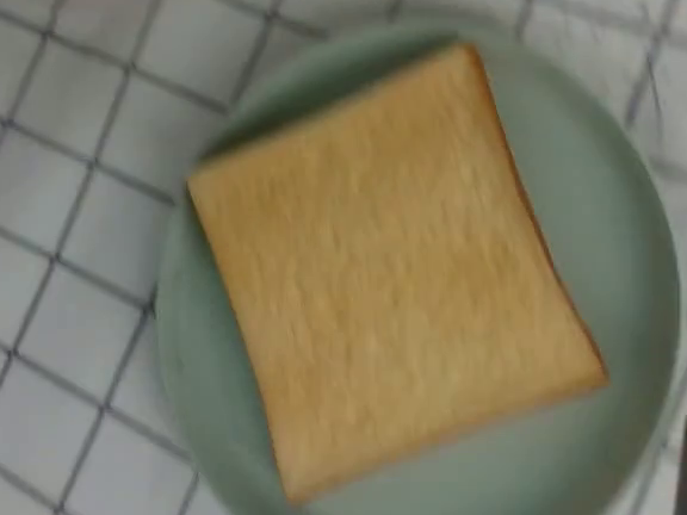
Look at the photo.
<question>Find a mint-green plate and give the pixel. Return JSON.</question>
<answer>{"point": [616, 253]}</answer>
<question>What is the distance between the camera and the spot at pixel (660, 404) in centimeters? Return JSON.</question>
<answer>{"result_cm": 34.9}</answer>
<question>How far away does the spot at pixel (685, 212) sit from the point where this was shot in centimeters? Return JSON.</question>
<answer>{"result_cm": 37.5}</answer>
